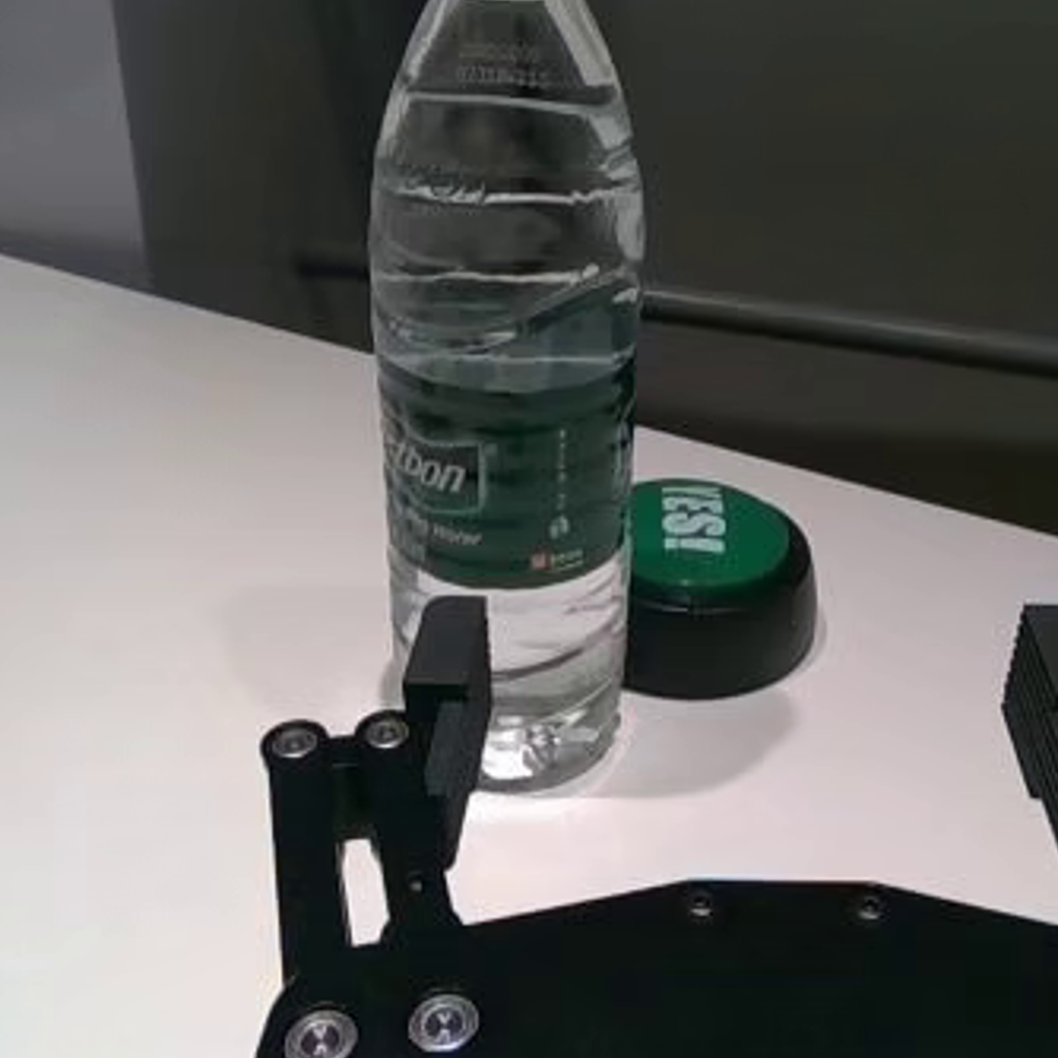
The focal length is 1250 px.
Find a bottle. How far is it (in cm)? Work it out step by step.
Position in the image: (505, 312)
Opposite edges: (372, 315), (638, 315)
Size in the image = 638 - 372 = 266 px
Real size ≈ 6.0 cm
Depth = focal length × real size / size in the image = 1250 × 6.0 / 266 = 28.2 cm
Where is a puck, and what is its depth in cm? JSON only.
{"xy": [707, 562], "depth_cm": 37.4}
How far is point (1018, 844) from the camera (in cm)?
33.1
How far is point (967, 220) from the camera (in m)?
0.882
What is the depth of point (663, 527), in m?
0.383
